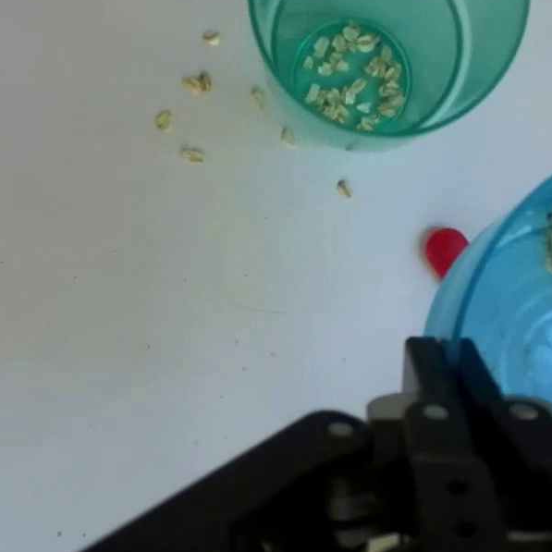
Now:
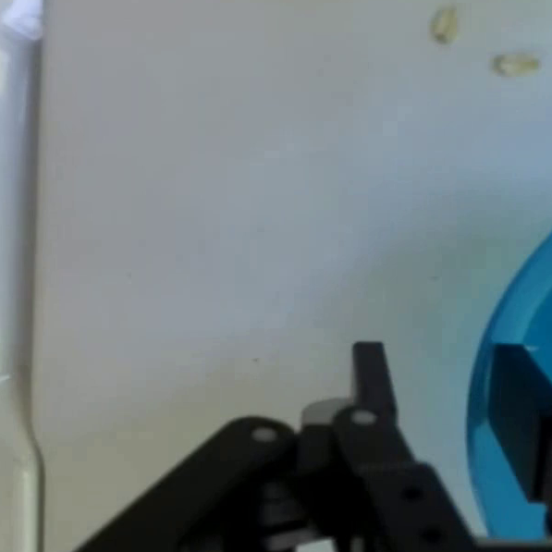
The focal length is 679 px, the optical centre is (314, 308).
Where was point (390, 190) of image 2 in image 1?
[100, 190]
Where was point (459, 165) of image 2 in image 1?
[140, 190]
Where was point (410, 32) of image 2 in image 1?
[135, 110]
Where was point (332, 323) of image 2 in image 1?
[48, 252]
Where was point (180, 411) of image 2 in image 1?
out of view
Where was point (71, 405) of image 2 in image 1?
out of view
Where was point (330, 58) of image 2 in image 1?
[88, 106]
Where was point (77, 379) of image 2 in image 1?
out of view
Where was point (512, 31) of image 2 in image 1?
[186, 130]
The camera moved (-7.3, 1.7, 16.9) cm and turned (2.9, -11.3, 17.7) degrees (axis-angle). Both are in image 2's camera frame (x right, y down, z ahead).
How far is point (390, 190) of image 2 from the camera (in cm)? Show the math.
Match in image 1: (100, 190)
Lens distortion: small
Without the rotation = (100, 190) rotated by (-2.9, 11.3, -17.7) degrees = (220, 276)
Shift in x = 220 - 390 = -170 px
Pixels from centre = 220 - 314 = -94 px
Depth = (focal length × move right - pixels from centre × move ahead) / shift = (679 × (-7.3) - (-94) × 16.9) / (-170) = (-4956.7 - (-1588.6)) / (-170) = -3368.1 / (-170) = 19.8 cm
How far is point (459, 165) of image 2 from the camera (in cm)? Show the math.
Match in image 1: (140, 190)
Lens distortion: small
Without the rotation = (140, 190) rotated by (-2.9, 11.3, -17.7) degrees = (255, 264)
Shift in x = 255 - 459 = -204 px
Pixels from centre = 255 - 314 = -59 px
Depth = (focal length × move right - pixels from centre × move ahead) / shift = (679 × (-7.3) - (-59) × 16.9) / (-204) = (-4956.7 - (-997.1)) / (-204) = -3959.6 / (-204) = 19.4 cm
